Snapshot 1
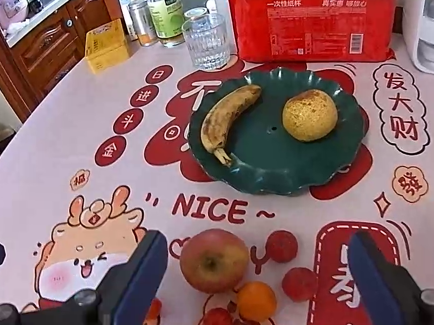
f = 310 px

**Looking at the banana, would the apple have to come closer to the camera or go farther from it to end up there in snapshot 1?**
Farther

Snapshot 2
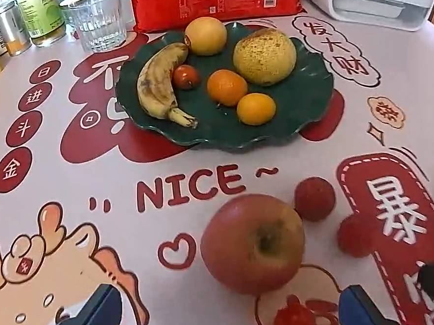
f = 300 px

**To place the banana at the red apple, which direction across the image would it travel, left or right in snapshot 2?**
Right

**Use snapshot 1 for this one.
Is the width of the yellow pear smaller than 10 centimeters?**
Yes

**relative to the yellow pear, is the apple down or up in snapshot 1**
Down

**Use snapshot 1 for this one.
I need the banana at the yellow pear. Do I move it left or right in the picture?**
Right

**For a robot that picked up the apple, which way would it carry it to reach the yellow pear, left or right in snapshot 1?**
Right

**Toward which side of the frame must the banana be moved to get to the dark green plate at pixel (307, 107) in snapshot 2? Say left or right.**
Right

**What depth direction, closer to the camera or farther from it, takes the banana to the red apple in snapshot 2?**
Closer

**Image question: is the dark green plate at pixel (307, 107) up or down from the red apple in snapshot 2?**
Up

